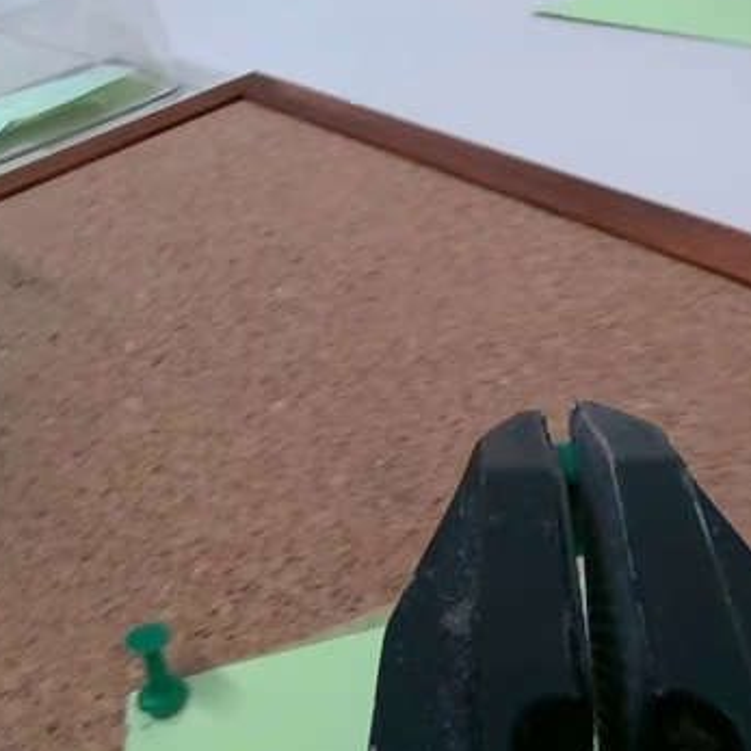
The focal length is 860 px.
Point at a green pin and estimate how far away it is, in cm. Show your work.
Position in the image: (165, 693)
Endpoints: (145, 624), (167, 714)
Size in pixels = √((167 − 145)² + (714 − 624)²) = 93 px
True size ≈ 1.5 cm
Distance from the camera = focal length × true size / size in pixels = 860 × 1.5 / 93 = 13.9 cm
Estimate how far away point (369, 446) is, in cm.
17.3
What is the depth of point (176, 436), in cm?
18.4
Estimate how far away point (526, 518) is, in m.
0.073
